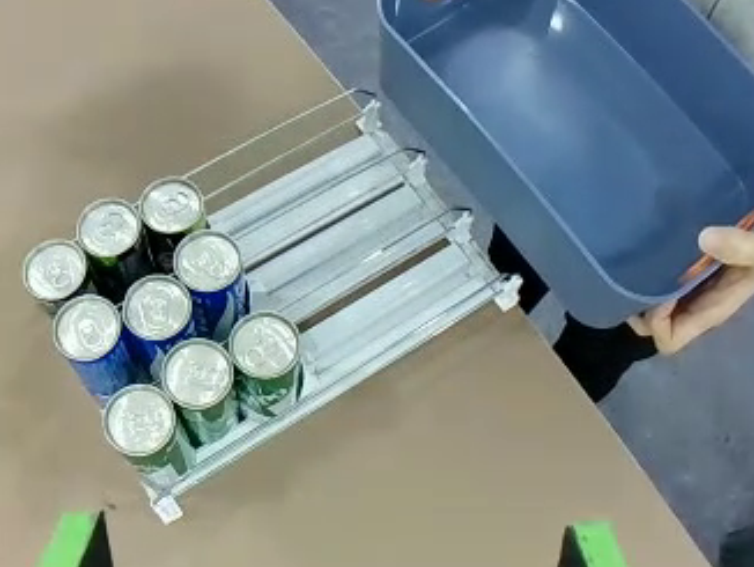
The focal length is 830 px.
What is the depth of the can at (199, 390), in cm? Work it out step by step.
Actual size ~ 4.6 cm
Opposite edges: (173, 404), (231, 375)
Size in the image = sqrt((231 - 173)**2 + (404 - 375)**2) = 65 px
Distance = focal length * actual size / size in the image = 830 * 4.6 / 65 = 58.7 cm
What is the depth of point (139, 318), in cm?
59.7
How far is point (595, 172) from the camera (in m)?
0.589
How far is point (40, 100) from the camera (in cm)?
83.4
